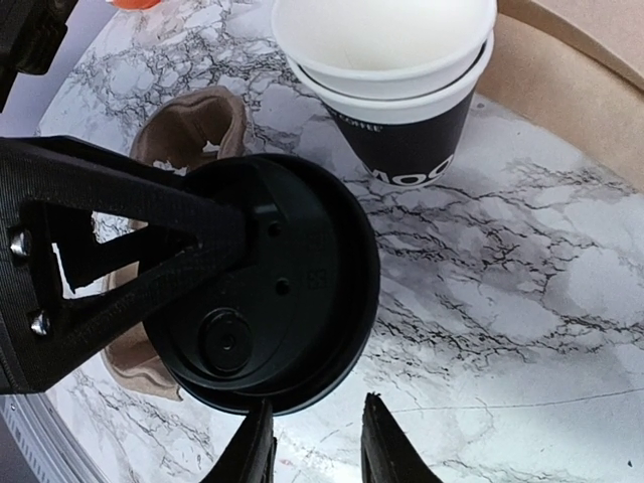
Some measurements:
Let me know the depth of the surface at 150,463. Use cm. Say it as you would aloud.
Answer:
Twenty-two centimetres
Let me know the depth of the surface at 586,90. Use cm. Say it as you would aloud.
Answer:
Sixteen centimetres
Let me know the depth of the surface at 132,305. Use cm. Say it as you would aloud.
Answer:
Nine centimetres
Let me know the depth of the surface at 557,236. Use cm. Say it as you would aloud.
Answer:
Eighteen centimetres
